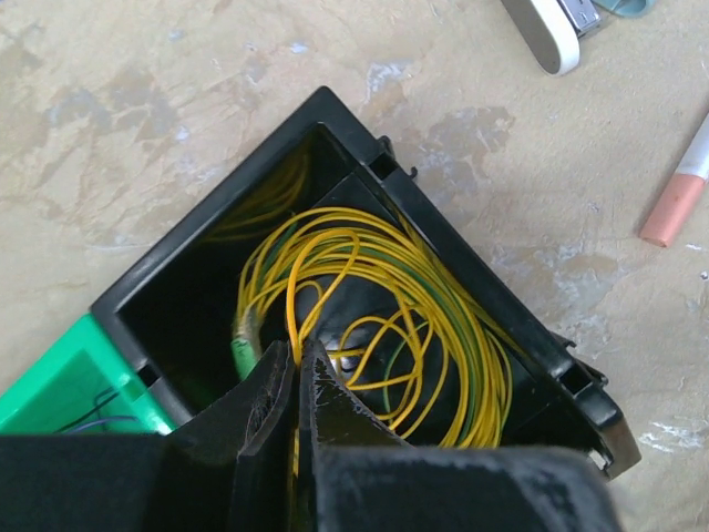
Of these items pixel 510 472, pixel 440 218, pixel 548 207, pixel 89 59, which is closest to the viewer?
pixel 510 472

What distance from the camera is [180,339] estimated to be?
0.185 m

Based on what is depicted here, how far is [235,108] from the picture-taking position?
0.808ft

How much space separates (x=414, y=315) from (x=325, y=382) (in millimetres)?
130

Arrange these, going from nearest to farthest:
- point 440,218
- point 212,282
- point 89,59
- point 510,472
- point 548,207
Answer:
point 510,472, point 440,218, point 212,282, point 548,207, point 89,59

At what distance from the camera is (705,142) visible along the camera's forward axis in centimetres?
20.8

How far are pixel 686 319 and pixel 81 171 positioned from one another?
12.33 inches

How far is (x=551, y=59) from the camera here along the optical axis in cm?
21.3

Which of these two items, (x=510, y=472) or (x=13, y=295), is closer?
(x=510, y=472)

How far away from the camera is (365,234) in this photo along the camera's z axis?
222mm

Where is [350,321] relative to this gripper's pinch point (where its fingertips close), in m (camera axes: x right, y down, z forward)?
(0.015, 0.001, 0.086)

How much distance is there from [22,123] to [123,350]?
18.6 centimetres

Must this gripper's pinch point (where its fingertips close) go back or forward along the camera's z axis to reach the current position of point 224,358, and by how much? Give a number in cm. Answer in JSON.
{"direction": "forward", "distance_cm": 5.3}

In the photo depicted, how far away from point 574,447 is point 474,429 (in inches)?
1.50

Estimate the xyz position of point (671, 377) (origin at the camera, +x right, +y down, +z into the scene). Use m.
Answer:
(0.140, 0.049, 0.217)

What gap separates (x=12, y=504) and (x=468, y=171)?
223 millimetres

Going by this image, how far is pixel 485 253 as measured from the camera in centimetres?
22.8

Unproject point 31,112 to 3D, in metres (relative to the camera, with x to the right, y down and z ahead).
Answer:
(-0.189, -0.090, 0.265)

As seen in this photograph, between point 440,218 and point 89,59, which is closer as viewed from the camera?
point 440,218

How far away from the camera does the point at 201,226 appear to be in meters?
0.165

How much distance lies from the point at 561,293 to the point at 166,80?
0.749 ft

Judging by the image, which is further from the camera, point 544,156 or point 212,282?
point 544,156

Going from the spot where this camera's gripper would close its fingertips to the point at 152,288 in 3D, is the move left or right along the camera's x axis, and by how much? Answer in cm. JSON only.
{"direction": "left", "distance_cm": 5.8}

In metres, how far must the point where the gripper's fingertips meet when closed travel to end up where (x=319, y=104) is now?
0.081

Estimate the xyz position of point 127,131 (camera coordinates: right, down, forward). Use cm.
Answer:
(-12.6, -7.4, 25.6)

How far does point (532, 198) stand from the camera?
0.225 m

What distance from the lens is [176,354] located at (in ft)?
0.587
